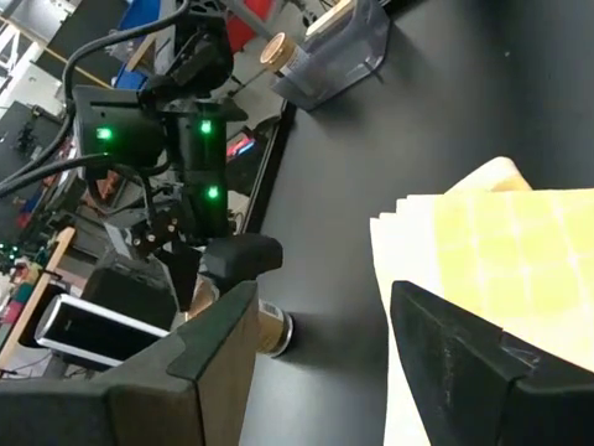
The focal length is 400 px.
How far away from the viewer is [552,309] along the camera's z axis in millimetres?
261

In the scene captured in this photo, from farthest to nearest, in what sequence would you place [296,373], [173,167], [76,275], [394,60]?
[76,275] → [394,60] → [296,373] → [173,167]

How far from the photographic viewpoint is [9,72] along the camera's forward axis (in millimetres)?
4071

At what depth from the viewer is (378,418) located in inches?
13.21

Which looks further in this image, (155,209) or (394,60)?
(394,60)

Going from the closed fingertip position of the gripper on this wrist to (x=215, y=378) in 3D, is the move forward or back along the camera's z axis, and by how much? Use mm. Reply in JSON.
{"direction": "back", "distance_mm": 44}

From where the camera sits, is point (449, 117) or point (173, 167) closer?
point (173, 167)

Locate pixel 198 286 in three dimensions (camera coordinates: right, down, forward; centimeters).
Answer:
(-10.9, 7.0, 44.1)

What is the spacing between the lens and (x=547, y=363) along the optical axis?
0.063m

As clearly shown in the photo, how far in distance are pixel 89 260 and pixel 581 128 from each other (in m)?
3.261

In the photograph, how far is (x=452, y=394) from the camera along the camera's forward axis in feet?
0.245

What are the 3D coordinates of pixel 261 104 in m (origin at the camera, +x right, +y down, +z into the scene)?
(-0.300, -0.998, 3.387)

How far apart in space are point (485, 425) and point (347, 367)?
1.108 ft

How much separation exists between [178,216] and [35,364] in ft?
9.951

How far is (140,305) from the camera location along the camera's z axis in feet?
8.619

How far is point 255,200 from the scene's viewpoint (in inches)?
26.37

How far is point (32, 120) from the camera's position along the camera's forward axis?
2835 millimetres

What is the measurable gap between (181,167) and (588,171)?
329mm

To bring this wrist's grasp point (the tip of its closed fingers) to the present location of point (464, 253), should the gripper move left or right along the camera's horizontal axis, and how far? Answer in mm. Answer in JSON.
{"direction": "right", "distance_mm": 125}

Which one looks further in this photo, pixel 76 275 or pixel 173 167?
pixel 76 275

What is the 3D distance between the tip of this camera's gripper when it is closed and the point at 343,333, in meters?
0.315

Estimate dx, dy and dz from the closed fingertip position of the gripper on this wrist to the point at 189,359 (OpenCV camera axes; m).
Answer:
(-0.025, 0.002, -0.047)

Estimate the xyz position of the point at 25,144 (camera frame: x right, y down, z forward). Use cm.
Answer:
(-195.1, -56.5, 282.1)

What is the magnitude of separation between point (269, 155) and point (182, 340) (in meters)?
0.656

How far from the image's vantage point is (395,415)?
1.051 feet

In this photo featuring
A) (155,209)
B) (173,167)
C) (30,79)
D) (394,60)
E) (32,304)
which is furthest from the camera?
(30,79)

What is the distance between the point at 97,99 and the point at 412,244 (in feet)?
0.947
